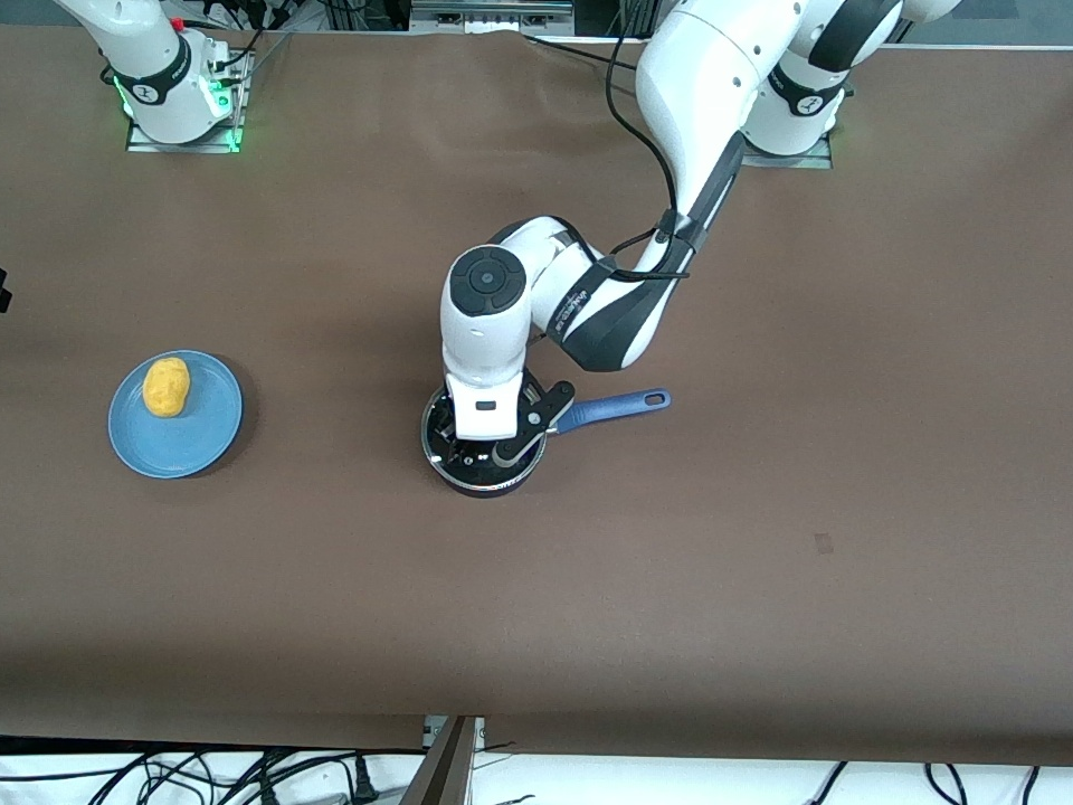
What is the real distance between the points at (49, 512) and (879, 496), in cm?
120.5
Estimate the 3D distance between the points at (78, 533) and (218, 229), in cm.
52.0
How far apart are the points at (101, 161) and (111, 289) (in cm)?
24.9
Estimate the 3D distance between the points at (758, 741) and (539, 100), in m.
1.048
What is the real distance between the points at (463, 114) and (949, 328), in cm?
86.7
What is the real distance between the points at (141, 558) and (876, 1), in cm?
109.0
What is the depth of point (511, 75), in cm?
128.6
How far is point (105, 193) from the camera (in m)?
1.229
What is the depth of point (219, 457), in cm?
107.6
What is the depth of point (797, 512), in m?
1.057
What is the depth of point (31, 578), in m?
1.024
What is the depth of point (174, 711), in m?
0.968
